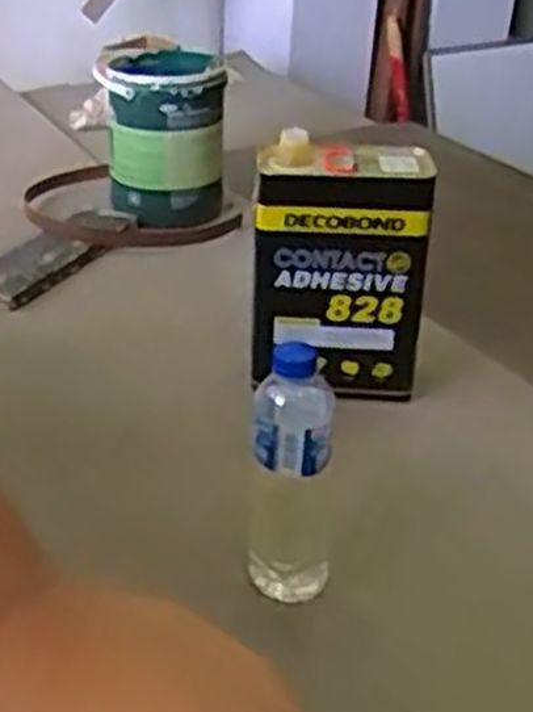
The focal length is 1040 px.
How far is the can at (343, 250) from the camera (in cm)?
106.3
